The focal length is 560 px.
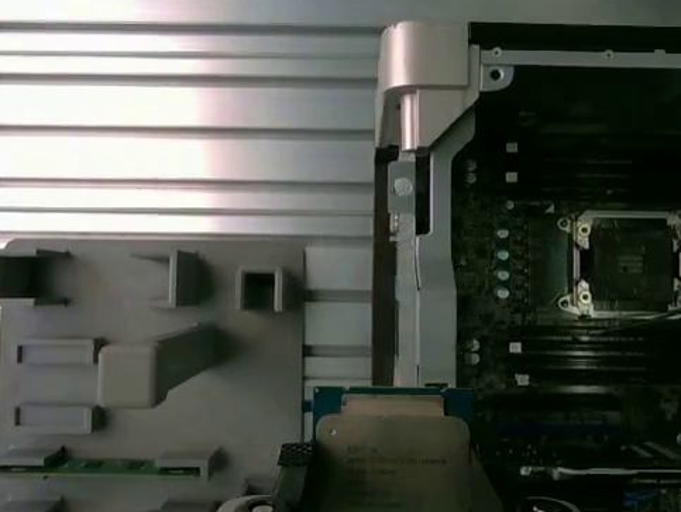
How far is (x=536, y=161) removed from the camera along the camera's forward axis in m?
0.387

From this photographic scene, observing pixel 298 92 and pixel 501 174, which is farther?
pixel 298 92

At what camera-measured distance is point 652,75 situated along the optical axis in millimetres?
253

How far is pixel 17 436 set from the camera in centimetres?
40.2

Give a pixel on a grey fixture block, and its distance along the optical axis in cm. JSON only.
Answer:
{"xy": [151, 370], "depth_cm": 26.5}

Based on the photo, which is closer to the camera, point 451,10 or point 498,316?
point 498,316

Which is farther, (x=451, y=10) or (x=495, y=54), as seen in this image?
(x=451, y=10)

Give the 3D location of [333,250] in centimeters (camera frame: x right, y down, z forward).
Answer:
(-0.5, -0.4, 41.2)

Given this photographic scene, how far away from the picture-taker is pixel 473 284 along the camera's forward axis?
1.268 feet

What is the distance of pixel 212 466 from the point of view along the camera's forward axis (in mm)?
389

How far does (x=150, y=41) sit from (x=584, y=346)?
15.26 inches

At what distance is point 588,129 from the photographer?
14.99 inches

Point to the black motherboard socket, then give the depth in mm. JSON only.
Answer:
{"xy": [628, 264], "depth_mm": 383}

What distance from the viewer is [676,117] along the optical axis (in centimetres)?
34.9

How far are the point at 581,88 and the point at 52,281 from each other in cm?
37.0

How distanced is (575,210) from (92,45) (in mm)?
378

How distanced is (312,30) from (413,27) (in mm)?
198

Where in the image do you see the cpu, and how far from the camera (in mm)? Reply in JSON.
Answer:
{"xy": [389, 484], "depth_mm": 152}

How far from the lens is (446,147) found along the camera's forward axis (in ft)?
0.839

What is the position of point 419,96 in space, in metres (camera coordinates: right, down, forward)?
(0.035, -0.070, 0.244)
